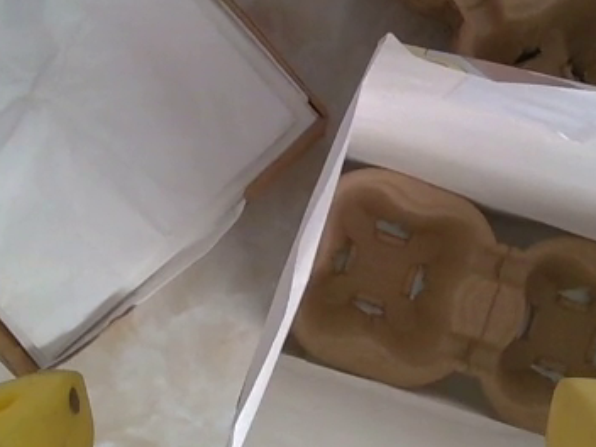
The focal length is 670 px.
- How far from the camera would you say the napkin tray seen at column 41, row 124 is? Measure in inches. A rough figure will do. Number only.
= 14
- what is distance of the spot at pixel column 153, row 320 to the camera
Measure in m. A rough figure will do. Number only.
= 0.40
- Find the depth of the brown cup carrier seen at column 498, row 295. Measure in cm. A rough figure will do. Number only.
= 35
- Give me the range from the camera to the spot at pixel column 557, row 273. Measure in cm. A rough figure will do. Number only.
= 37
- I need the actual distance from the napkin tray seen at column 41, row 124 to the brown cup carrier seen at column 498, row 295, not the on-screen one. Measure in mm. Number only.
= 255
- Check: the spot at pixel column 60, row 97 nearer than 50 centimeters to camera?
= yes
